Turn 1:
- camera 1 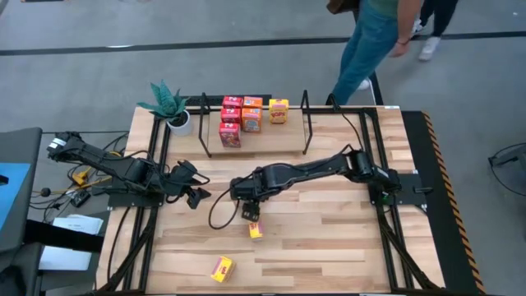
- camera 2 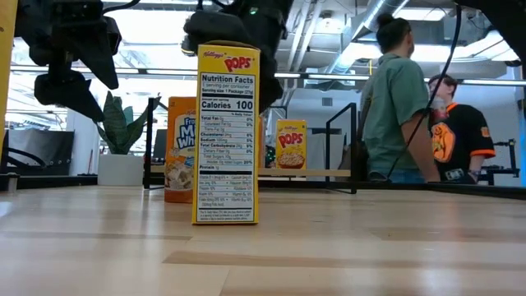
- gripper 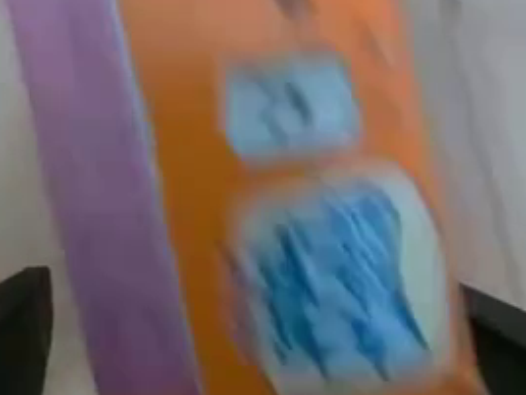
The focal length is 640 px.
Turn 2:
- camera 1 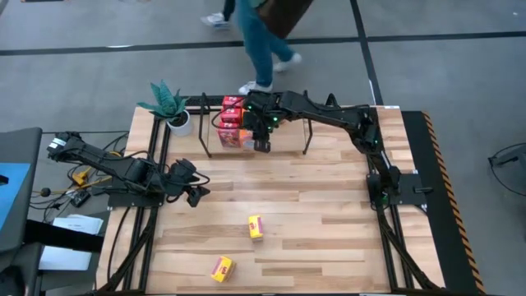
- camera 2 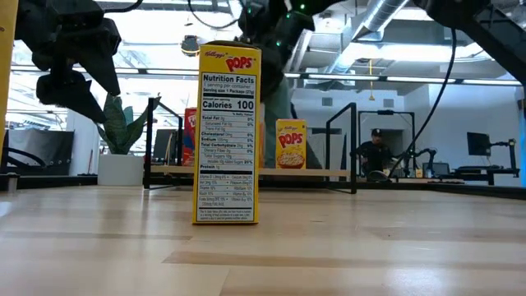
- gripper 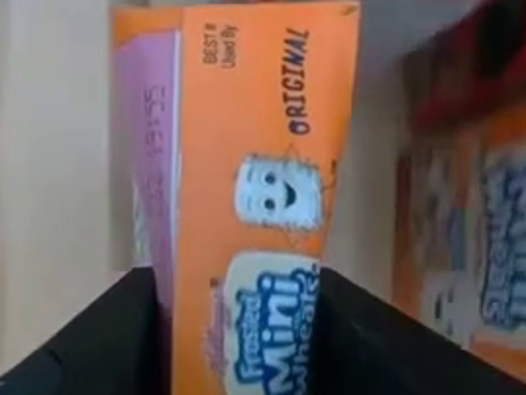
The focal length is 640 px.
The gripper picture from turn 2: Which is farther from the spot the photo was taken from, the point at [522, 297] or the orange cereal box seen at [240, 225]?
Ranking the point at [522, 297] and the orange cereal box seen at [240, 225] by depth, the farther comes out as the point at [522, 297].
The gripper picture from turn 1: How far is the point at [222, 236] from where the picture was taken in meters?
The point at [222, 236] sits 0.070 metres from the camera.
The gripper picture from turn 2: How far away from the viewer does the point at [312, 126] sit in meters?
The range from the camera to the point at [312, 126] is 0.089 metres.
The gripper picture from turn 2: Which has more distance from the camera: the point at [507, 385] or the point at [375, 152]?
Checking the point at [375, 152] against the point at [507, 385], the farther from the camera turns out to be the point at [375, 152].
